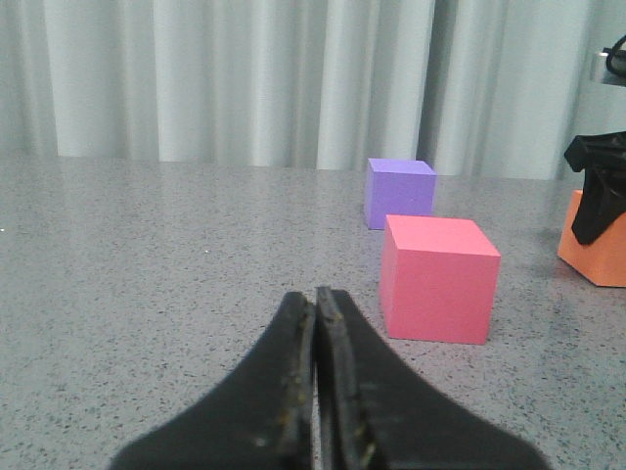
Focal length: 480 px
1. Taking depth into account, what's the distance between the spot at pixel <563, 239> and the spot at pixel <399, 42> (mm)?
370 mm
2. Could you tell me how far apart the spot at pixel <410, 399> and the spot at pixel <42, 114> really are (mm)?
777 mm
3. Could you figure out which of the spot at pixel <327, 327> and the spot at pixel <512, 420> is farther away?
the spot at pixel <512, 420>
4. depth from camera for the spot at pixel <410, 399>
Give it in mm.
68 mm
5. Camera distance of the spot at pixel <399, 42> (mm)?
670 mm
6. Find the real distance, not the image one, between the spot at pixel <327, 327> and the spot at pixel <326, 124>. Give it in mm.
612 mm
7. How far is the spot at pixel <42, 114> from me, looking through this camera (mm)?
706 mm
